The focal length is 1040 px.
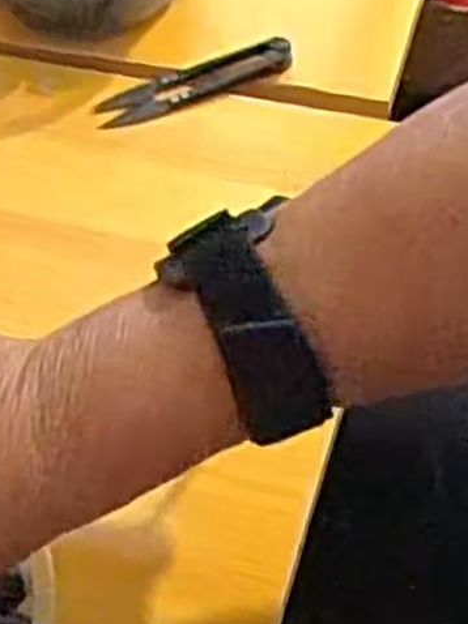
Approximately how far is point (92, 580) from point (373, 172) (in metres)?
0.19

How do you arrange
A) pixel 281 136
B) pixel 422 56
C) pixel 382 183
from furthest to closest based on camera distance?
pixel 422 56
pixel 281 136
pixel 382 183

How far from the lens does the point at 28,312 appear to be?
456 mm

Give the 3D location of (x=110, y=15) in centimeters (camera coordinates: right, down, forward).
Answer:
(-6.6, -15.8, 55.6)

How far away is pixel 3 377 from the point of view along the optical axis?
0.30 meters

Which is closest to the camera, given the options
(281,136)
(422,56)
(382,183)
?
(382,183)

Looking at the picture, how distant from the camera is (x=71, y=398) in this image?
0.29m

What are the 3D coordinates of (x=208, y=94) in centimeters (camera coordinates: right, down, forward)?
(-1.3, -10.8, 52.1)

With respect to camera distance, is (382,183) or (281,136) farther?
(281,136)

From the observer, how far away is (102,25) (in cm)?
55.8

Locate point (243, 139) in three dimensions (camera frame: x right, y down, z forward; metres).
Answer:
(0.005, -0.084, 0.506)

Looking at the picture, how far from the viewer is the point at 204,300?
29.0cm

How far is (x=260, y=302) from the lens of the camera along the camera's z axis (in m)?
0.29

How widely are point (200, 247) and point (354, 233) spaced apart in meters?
0.05

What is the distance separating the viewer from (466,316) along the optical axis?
28.2 cm

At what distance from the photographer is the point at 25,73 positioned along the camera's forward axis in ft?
1.79

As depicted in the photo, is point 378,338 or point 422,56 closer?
point 378,338

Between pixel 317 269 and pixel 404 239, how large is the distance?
0.03 meters

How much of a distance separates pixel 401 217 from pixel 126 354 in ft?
0.28

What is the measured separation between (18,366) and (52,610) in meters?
0.11

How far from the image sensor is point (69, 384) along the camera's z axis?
0.953 feet

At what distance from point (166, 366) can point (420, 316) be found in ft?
0.23
